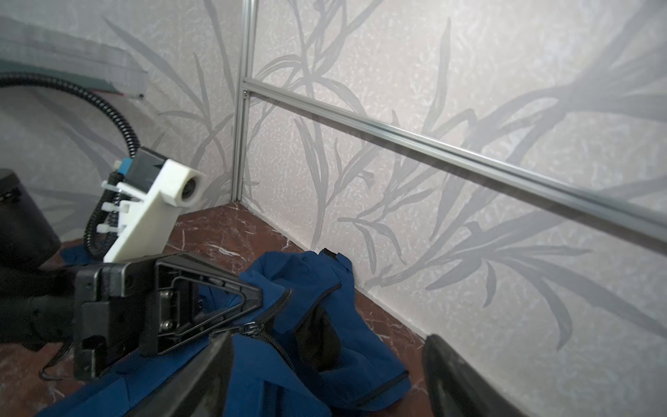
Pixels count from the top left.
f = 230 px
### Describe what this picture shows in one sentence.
A black robot gripper with a small white camera mount is at a crumpled blue garment on a reddish-brown surface, beside walls with a leaf pattern and metal rails.

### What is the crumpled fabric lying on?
It is lying on a reddish-brown surface with a marbled look.

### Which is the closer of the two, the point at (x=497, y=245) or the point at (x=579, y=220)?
point at (x=579, y=220)

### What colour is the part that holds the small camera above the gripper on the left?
It is white.

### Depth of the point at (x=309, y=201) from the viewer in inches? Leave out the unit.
28.8

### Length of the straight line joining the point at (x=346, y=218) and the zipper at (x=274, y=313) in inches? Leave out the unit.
19.1

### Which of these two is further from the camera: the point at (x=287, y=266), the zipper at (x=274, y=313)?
point at (x=287, y=266)

